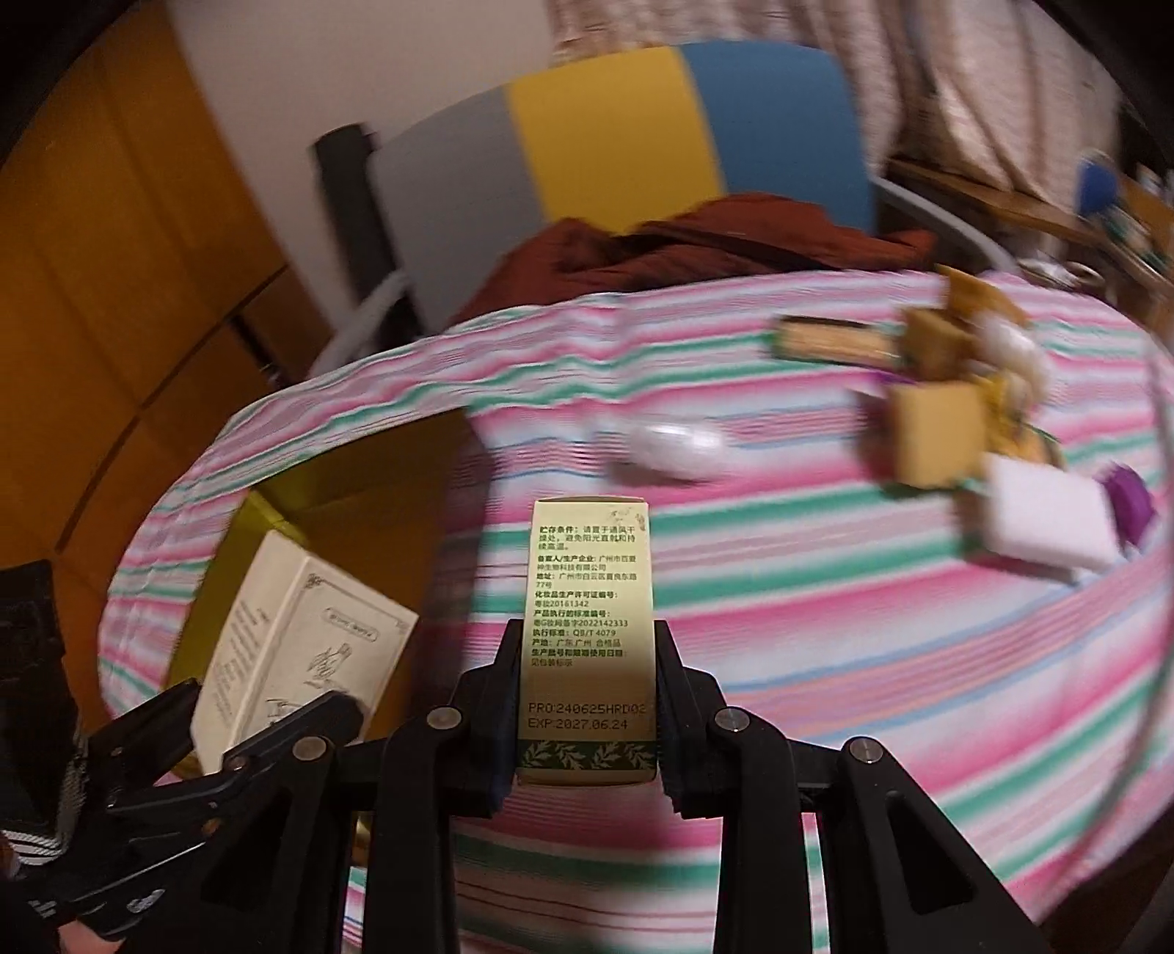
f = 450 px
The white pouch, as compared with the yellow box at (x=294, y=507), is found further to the right in the image.
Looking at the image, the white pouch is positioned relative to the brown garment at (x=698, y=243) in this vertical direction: down.
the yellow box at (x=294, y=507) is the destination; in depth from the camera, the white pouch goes farther
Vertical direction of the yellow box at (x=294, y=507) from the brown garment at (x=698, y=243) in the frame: down
